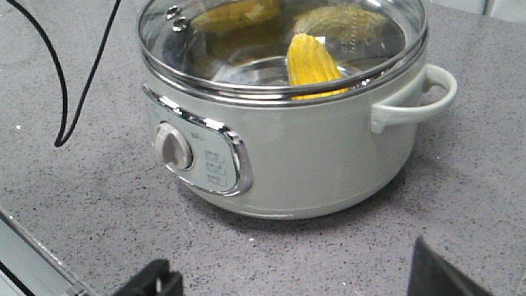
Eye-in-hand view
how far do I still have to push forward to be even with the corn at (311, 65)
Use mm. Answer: 313
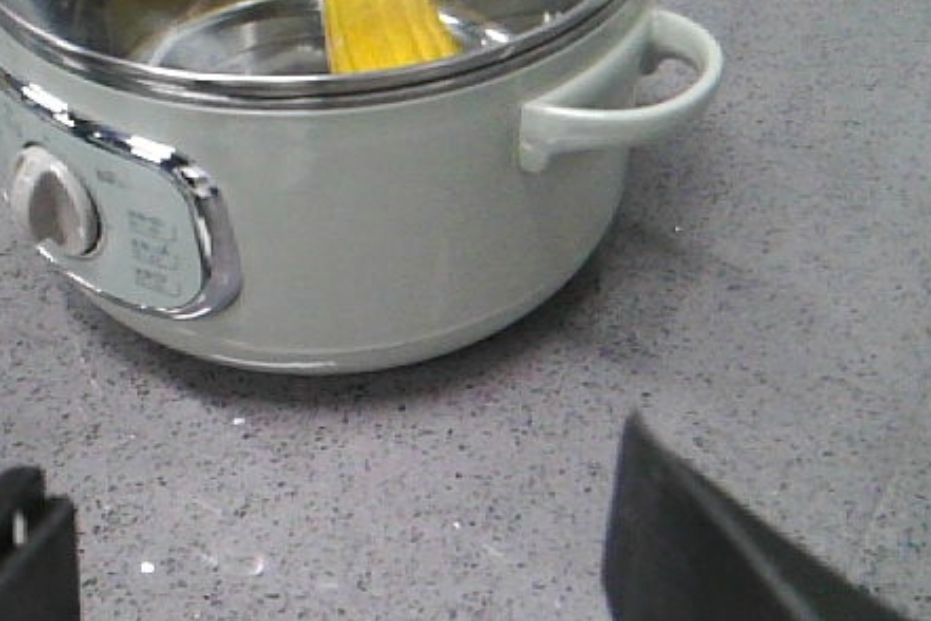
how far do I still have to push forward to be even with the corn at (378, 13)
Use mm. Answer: 312
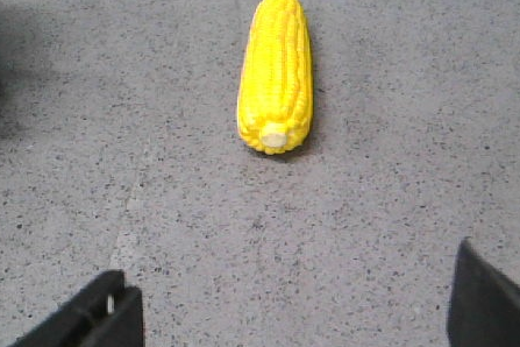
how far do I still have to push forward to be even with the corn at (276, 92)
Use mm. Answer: 260
